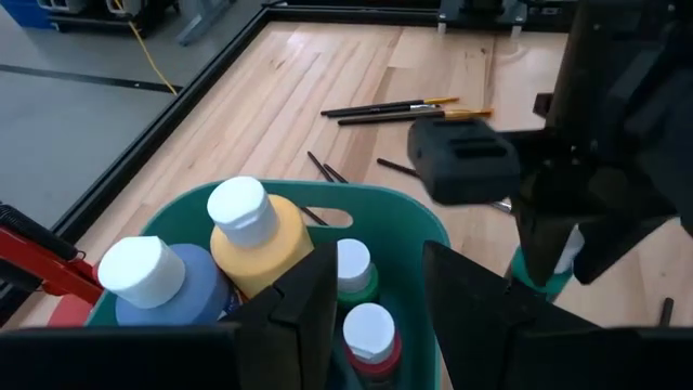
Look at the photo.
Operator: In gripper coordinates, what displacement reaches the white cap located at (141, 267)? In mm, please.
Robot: Move 96 mm left, 21 mm down and 29 mm forward.
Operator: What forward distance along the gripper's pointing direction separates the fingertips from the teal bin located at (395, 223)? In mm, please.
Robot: Around 107 mm to go.
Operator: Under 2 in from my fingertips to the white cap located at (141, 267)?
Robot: No.
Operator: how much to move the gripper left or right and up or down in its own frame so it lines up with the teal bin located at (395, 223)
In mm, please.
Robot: To center the teal bin located at (395, 223) on the tool axis, the gripper moves 19 mm right and 36 mm down.
